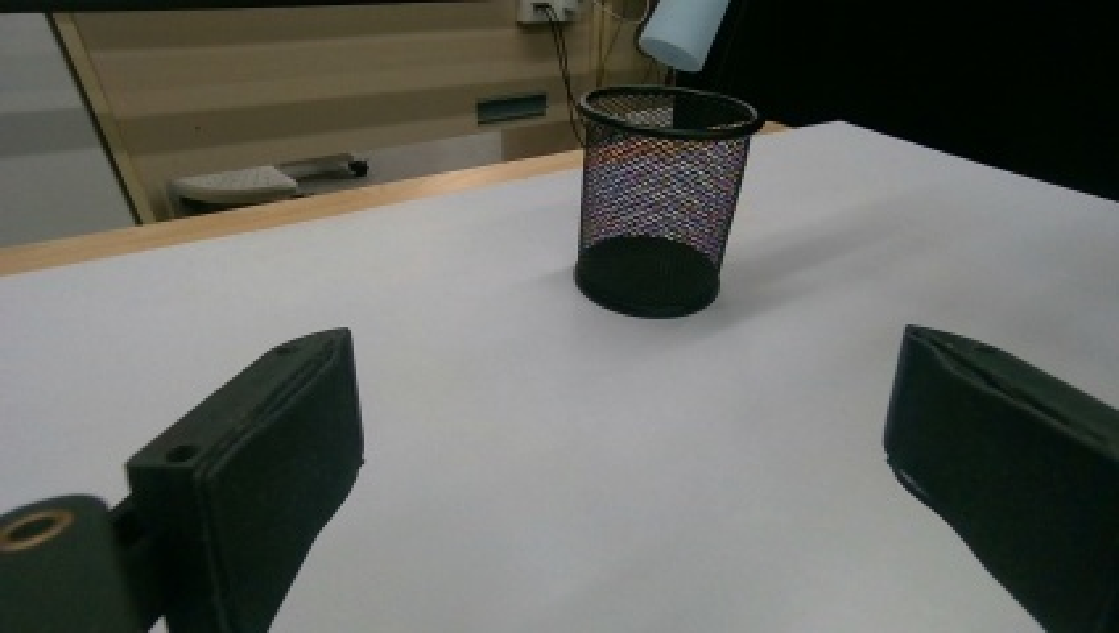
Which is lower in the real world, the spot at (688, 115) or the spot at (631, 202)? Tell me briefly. It's the spot at (631, 202).
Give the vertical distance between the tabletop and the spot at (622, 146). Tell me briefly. It's 0.087 m up.
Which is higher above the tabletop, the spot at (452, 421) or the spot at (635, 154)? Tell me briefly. It's the spot at (635, 154).
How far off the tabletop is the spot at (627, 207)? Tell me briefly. It's 0.057 m up.
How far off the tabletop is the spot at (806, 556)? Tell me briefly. Its height is 0.000 m.
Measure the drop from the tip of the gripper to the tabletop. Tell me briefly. The drop is 0.097 m.
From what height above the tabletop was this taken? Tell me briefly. The camera is at 0.166 m.
